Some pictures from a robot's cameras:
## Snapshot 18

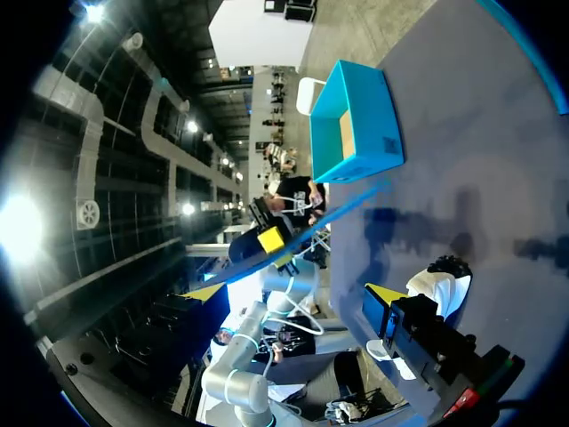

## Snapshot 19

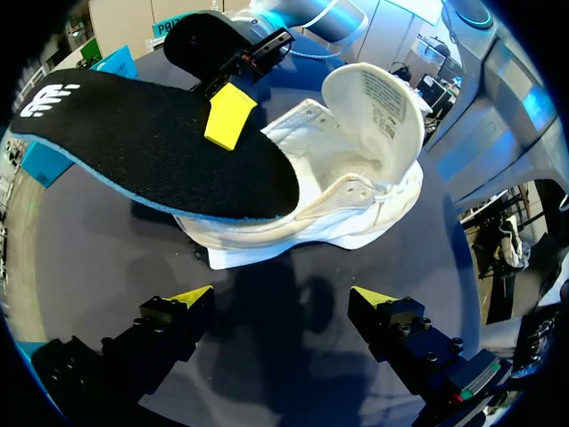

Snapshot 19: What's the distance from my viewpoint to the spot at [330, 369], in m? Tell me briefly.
Looking through the camera, the spot at [330, 369] is about 0.154 m away.
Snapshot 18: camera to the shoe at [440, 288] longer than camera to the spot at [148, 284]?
No
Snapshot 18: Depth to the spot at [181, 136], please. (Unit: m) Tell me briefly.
The estimated depth of the spot at [181, 136] from the camera is 5.712 m.
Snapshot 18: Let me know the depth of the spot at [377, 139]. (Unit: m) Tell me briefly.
The z-distance from the camera to the spot at [377, 139] is 0.370 m.
